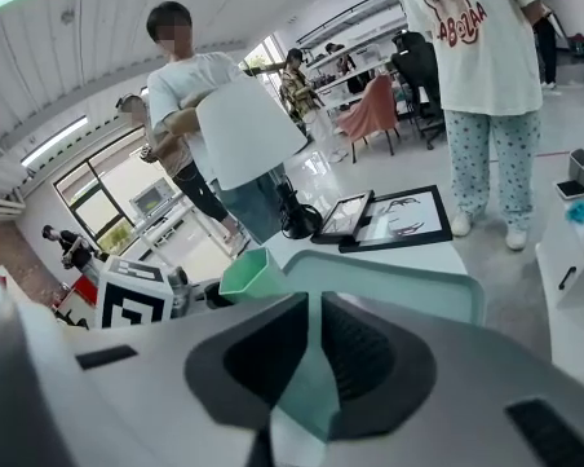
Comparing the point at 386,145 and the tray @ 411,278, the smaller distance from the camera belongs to the tray @ 411,278.
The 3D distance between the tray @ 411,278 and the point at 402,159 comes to 193.3 cm.
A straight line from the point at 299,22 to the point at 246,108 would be 486.1 cm long.
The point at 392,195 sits 40.0 cm from the camera.
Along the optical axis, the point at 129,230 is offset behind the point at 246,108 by 329.9 cm.
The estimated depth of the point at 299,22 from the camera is 272.0 cm.
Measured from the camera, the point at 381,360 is 6.5 cm away.
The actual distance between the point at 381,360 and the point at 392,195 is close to 40.7 cm.
